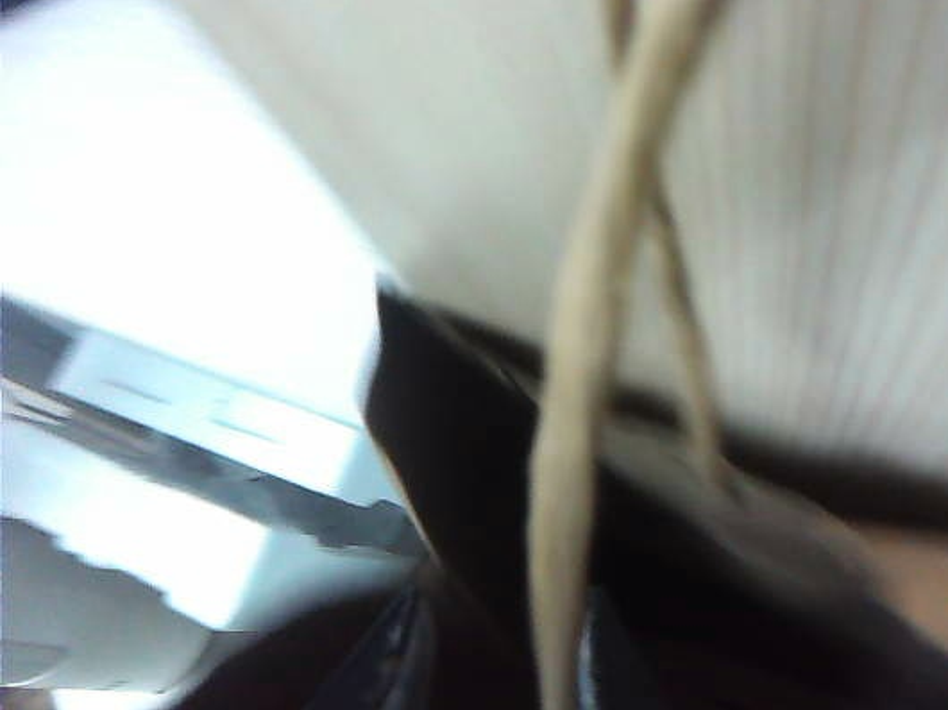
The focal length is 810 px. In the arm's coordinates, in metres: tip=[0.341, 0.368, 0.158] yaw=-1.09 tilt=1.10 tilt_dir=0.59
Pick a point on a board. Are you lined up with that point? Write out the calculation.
Board: pixel (895, 120)
Spot straight below the gripper: (664, 698)
Gap right in the image ≈ 0.045 m
Gap up in the image ≈ 0.030 m
Image right, in the arm's axes = (cos(yaw), sin(yaw)) = (cos(-1.09), sin(-1.09)) = (0.462, -0.887)
Image up, in the arm's axes = (-sin(yaw), cos(yaw)) = (0.887, 0.462)
Move = gap right × image right + gap up × image up = 0.045 × (0.462, -0.887) + 0.030 × (0.887, 0.462) = (0.047, -0.026) m
New position = tip + move = (0.341, 0.368) + (0.047, -0.026) = (0.388, 0.342) m
Length of the move = √(0.047² + (-0.026)²) = 0.054 m
Lined up (within 0.02 m)? 0.054 ≥ 0.02, so no
